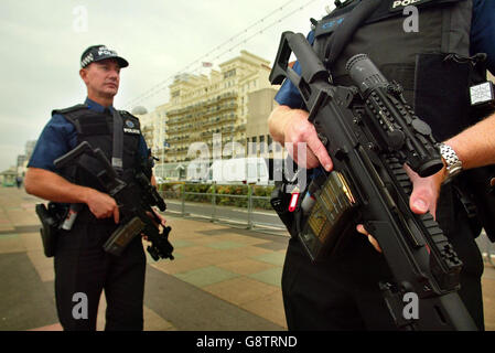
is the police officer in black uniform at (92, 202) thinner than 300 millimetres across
No

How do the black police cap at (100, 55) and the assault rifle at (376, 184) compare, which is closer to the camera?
The assault rifle

